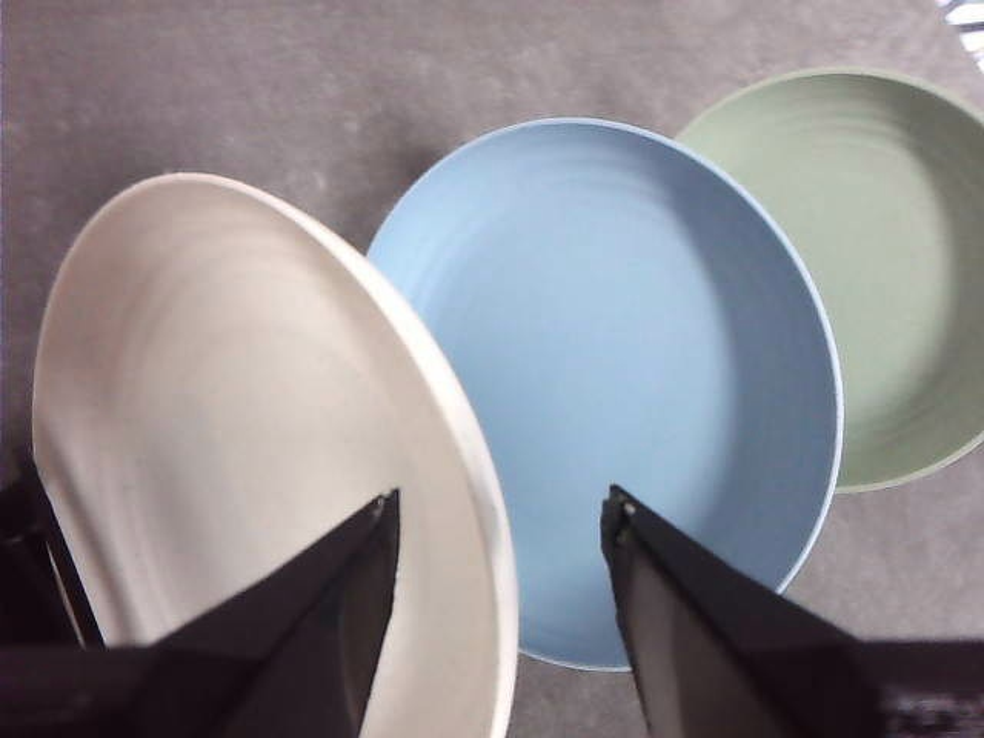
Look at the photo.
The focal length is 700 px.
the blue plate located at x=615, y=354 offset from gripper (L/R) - 43 millimetres to the right.
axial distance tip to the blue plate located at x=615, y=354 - 139 millimetres.
